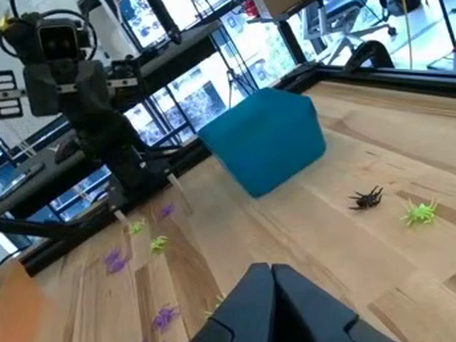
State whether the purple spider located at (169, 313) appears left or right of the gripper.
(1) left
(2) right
(1)

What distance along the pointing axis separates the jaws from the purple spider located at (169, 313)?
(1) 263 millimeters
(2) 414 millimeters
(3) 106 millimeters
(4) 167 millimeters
(1)

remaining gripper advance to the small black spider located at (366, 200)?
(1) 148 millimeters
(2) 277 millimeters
(2)

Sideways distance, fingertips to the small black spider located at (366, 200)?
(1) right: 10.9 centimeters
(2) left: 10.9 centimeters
(1)

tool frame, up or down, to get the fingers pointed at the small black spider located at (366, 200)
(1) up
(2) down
(2)

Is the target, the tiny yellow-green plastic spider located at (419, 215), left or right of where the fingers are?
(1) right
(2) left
(1)

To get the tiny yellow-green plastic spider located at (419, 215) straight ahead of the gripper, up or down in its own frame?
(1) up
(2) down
(2)

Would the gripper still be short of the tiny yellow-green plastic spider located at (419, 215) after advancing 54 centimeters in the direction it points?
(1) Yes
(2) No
(2)

